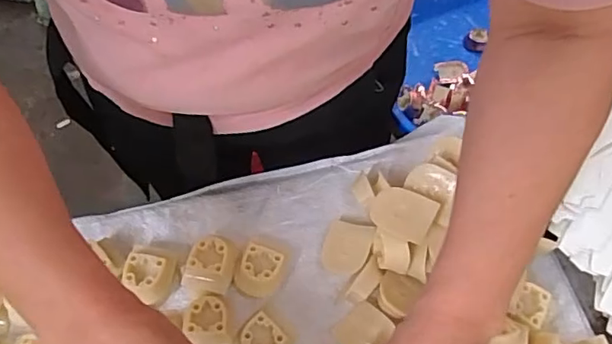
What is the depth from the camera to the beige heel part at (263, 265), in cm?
42.9
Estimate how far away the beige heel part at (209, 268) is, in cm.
43.1
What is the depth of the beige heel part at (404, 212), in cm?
40.5
